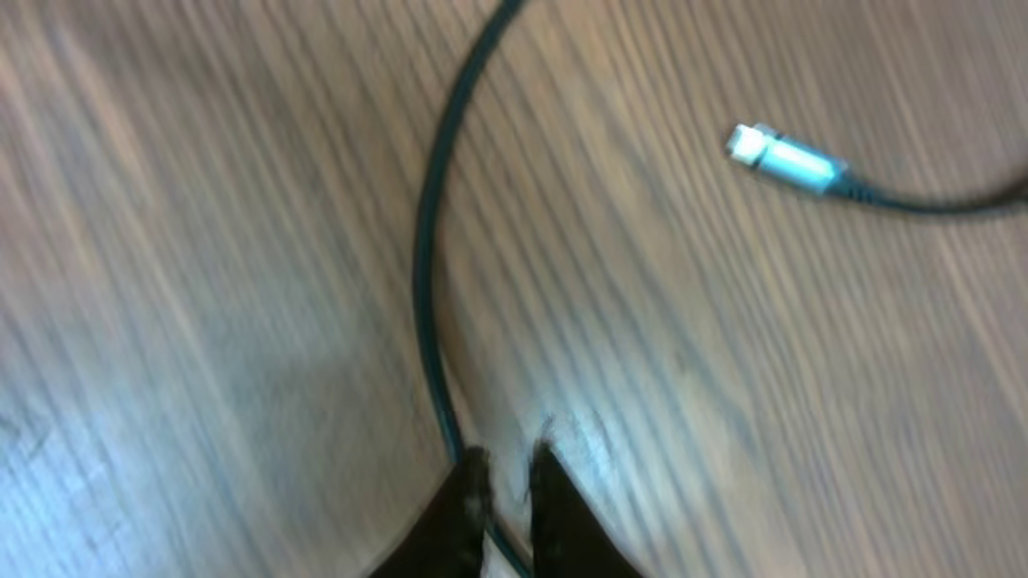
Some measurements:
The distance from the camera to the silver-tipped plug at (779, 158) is 14.9 cm.
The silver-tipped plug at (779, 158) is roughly 1.2 cm across.
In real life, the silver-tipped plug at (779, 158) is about 3.4 cm long.
